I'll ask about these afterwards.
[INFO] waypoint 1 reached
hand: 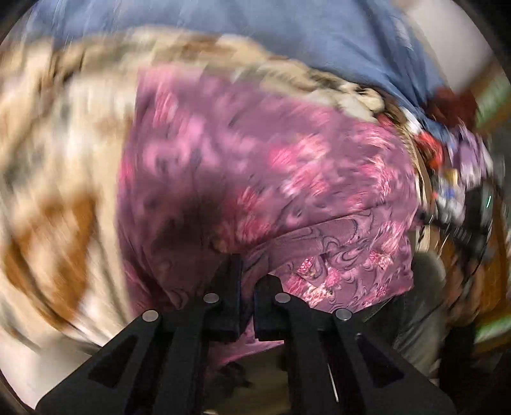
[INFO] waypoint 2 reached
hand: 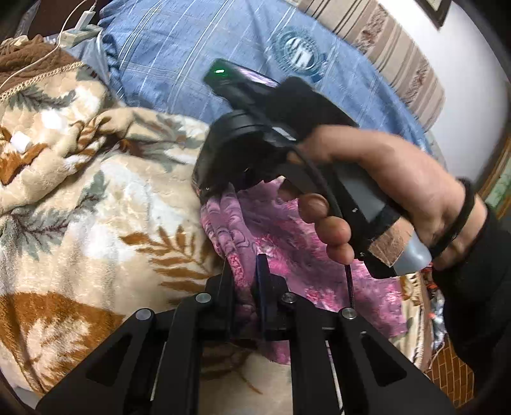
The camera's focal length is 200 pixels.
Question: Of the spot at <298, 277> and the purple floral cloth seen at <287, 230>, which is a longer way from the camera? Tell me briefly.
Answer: Looks like the purple floral cloth seen at <287, 230>.

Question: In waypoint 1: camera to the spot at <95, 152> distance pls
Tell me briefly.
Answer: I'd say 125 mm.

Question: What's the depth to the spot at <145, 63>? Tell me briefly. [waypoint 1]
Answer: Maybe 179 mm.

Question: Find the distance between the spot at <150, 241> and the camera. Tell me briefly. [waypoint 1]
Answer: About 117 mm from the camera.

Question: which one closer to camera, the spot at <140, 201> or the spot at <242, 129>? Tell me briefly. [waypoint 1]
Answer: The nearer one is the spot at <140, 201>.

